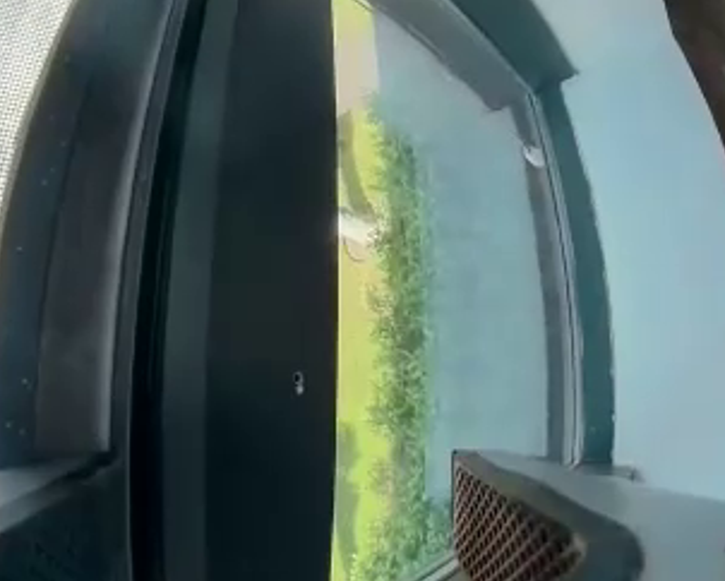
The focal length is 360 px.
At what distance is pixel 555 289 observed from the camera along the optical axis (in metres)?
0.77

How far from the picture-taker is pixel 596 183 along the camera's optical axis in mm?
753

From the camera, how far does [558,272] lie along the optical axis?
0.78 m

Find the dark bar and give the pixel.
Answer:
(243,270)

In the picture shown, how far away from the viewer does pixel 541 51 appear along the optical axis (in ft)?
2.32

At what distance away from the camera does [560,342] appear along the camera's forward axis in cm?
75.4

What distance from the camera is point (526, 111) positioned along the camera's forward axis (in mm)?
828

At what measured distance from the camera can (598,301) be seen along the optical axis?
2.397 feet

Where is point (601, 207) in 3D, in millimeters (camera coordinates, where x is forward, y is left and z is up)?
(744, -529, 177)

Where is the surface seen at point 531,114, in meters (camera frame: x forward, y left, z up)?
(0.837, -0.432, 0.431)

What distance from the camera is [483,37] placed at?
660 millimetres
